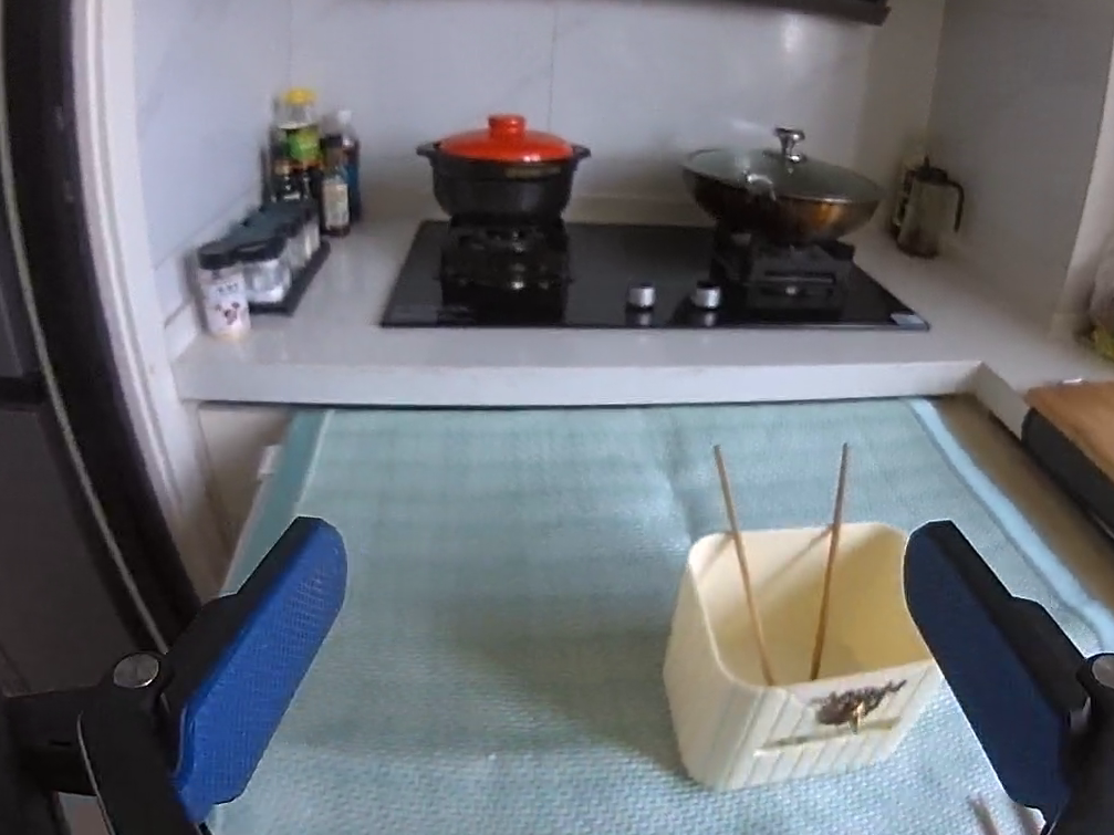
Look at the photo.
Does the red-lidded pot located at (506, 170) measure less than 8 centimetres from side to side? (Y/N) N
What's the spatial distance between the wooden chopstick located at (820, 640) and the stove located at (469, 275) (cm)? 68.1
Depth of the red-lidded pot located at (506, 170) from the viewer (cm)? 89.2
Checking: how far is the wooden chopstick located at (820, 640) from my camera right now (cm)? 43.6
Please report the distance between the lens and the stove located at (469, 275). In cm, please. 93.7
